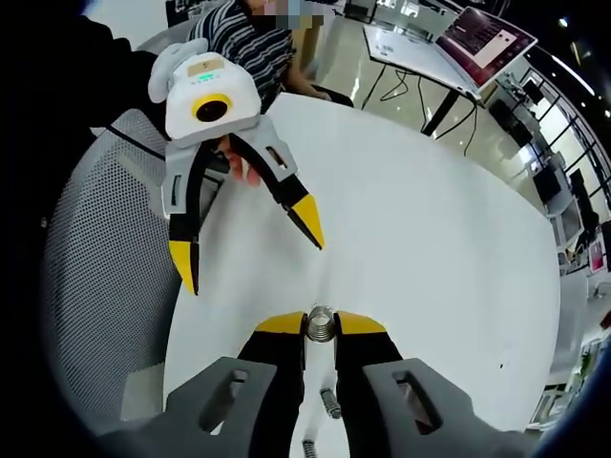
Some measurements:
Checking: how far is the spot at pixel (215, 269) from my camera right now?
8.7 in
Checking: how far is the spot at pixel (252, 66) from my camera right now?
14.7 in
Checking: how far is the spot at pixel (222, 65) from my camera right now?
3.5 in
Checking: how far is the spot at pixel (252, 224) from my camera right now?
9.8 in
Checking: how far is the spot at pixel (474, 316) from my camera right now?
9.1 in
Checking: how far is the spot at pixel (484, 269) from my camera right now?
10.5 in
